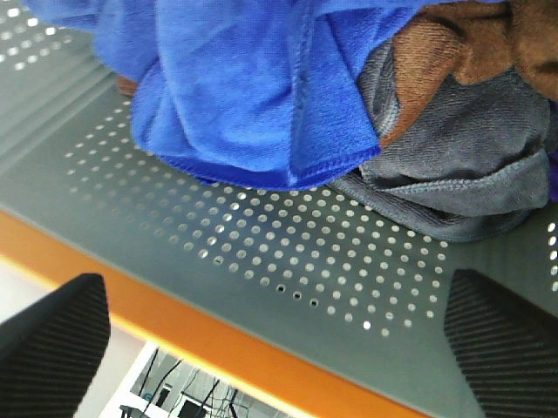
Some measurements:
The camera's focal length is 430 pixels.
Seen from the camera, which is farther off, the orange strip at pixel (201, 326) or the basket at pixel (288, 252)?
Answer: the basket
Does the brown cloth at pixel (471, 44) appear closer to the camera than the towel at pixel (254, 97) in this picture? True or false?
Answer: true
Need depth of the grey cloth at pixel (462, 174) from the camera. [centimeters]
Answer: 23.1 cm
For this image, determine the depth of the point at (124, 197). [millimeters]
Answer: 278 mm
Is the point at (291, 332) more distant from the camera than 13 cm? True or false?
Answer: true
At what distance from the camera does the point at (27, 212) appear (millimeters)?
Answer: 262 mm
